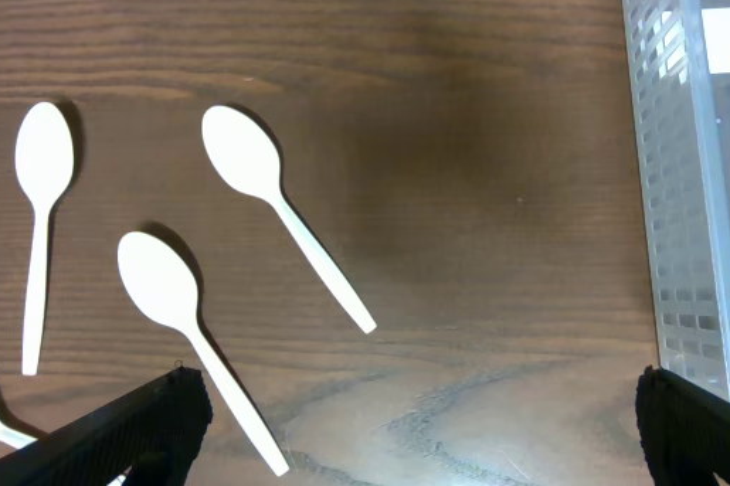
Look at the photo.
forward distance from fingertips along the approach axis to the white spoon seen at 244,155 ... 214mm
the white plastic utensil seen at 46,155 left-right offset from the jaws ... 240mm to the left
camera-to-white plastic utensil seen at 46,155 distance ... 295mm
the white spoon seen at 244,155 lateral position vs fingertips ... 110mm to the left
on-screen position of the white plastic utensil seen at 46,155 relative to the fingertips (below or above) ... above
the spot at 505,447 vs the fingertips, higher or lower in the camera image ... lower
